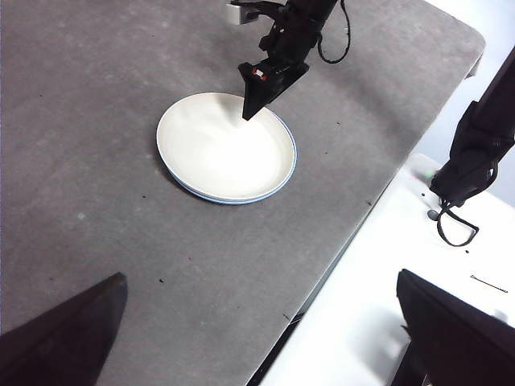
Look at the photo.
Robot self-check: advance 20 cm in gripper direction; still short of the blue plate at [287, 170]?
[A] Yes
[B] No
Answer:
A
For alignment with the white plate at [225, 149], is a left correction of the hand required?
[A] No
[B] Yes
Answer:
B
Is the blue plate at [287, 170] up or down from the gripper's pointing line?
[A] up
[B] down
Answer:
B
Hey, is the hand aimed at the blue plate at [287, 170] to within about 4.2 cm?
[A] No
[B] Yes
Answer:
A
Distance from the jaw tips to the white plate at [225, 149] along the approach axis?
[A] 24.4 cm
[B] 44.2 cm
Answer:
B
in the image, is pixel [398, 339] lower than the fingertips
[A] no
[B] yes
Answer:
B
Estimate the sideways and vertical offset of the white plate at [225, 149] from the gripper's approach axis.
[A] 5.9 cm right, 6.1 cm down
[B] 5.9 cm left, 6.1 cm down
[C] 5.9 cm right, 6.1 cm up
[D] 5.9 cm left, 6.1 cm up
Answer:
B
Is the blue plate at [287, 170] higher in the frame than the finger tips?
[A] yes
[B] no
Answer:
A
